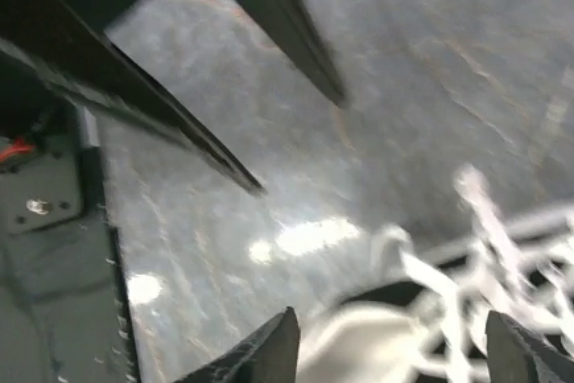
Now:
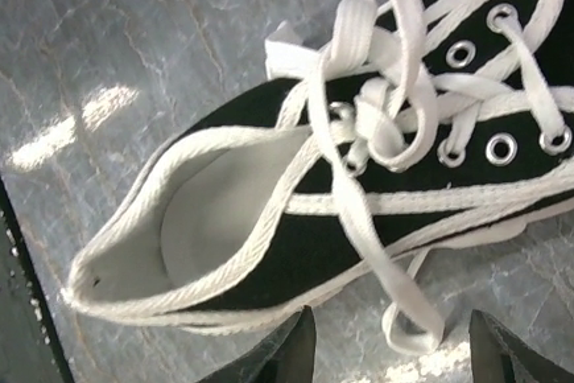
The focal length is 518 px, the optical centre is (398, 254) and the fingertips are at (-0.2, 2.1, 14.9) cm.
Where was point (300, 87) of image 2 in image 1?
[432, 294]
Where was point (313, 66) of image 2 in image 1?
[448, 288]
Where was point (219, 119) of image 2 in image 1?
[376, 297]
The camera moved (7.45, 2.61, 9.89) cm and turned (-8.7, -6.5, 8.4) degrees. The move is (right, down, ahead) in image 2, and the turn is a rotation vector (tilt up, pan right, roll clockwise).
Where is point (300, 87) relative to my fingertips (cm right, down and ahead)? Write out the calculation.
In image 1: (432, 294)
Lens distortion: small
With the camera's turn undone = (432, 294) rotated by (8.7, 6.5, -8.4) degrees = (491, 206)
Parallax in x = 491 − 300 = 191 px
Pixels from centre = 491 − 398 = 93 px
Depth = (focal length × move right − pixels from centre × move ahead) ÷ parallax = (518 × 7.45 − 93 × 9.89) ÷ 191 = (3859.1 − 919.77) ÷ 191 = 2939.33 ÷ 191 = 15.4 cm
Right of the camera = (x − centre x) × depth ÷ focal length = (300 − 398) × 15.4 ÷ 518 = -2.9 cm
Down from the camera = (y − centre y) × depth ÷ focal length = (87 − 254) × 15.4 ÷ 518 = -5.0 cm
Offset = (right, down, depth) − fingertips = (-2.9, -5.0, 15.4) − (-0.2, 2.1, 14.9) = (-2.7, -7.1, 0.5) cm
If I closed now, would that point be between the fingertips? no
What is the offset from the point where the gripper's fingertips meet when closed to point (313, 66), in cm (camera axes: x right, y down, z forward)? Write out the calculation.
In image 1: (448, 288)
Lens distortion: small
With the camera's turn undone = (448, 288) rotated by (8.7, 6.5, -8.4) degrees = (507, 197)
Parallax in x = 507 − 313 = 194 px
Pixels from centre = 507 − 398 = 109 px
Depth = (focal length × move right − pixels from centre × move ahead) ÷ parallax = (518 × 7.45 − 109 × 9.89) ÷ 194 = (3859.1 − 1078.01) ÷ 194 = 2781.09 ÷ 194 = 14.3 cm
Right of the camera = (x − centre x) × depth ÷ focal length = (313 − 398) × 14.3 ÷ 518 = -2.3 cm
Down from the camera = (y − centre y) × depth ÷ focal length = (66 − 254) × 14.3 ÷ 518 = -5.2 cm
Offset = (right, down, depth) − fingertips = (-2.3, -5.2, 14.3) − (-0.2, 2.1, 14.9) = (-2.1, -7.3, -0.6) cm
If I closed now, would that point be between the fingertips? no
